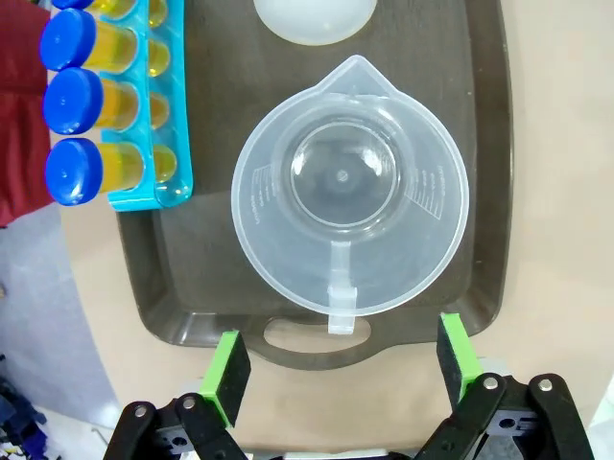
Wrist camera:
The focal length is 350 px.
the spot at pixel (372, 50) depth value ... 8.5 inches
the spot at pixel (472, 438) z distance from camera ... 2.7 inches
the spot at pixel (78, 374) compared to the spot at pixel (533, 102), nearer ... The spot at pixel (533, 102)
